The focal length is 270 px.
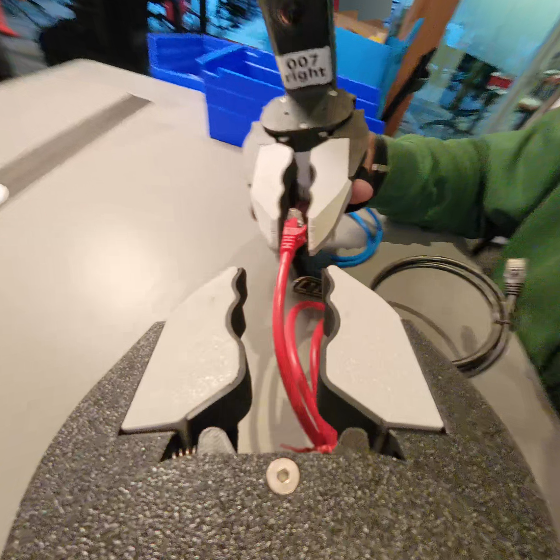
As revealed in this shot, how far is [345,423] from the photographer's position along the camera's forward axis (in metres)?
0.069

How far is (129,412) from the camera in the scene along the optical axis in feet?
0.208

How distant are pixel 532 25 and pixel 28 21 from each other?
5.383 m

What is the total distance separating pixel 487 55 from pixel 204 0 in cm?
335.4

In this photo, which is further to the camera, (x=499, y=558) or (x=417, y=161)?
(x=417, y=161)

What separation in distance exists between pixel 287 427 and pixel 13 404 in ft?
0.576

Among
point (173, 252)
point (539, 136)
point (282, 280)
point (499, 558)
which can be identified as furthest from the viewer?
point (539, 136)

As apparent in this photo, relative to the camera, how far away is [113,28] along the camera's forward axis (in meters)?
1.680

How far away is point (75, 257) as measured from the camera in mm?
256

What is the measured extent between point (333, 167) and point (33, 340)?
246mm

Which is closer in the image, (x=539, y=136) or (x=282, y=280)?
(x=282, y=280)

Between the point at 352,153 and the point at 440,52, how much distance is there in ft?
16.628

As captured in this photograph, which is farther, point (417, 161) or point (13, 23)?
point (13, 23)

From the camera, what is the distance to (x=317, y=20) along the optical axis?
179 millimetres

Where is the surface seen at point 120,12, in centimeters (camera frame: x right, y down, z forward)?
(-90.3, -151.3, 163.6)

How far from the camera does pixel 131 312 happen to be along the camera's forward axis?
230 mm

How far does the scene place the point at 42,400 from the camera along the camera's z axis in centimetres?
17.5

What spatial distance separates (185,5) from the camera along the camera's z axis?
3.694 m

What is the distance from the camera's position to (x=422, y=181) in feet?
1.104

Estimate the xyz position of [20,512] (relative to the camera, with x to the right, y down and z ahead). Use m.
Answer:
(-0.046, 0.041, 0.047)

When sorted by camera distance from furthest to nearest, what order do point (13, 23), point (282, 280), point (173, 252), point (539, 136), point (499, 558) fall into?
point (13, 23) > point (539, 136) > point (173, 252) > point (282, 280) > point (499, 558)

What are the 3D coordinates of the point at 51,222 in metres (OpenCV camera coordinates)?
(-0.227, -0.056, 0.278)

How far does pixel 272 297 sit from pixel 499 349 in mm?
195
